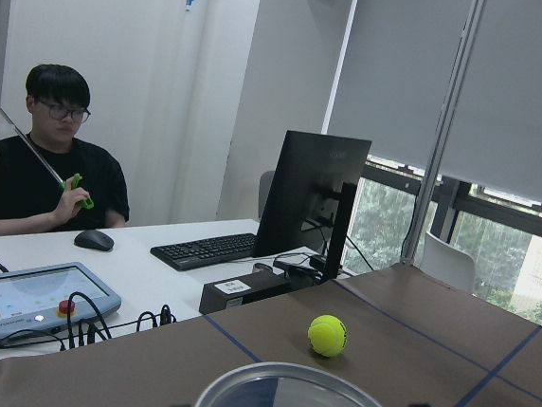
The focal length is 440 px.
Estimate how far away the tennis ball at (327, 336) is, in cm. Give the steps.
Physical size ≈ 6.6 cm
Endpoints: (327, 315), (327, 356)
Size in the image = 356 - 315 = 41 px
Depth = focal length * physical size / size in the image = 440 * 6.6 / 41 = 70.8 cm
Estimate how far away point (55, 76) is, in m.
1.331
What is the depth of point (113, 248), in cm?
126.5
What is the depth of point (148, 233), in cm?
143.2
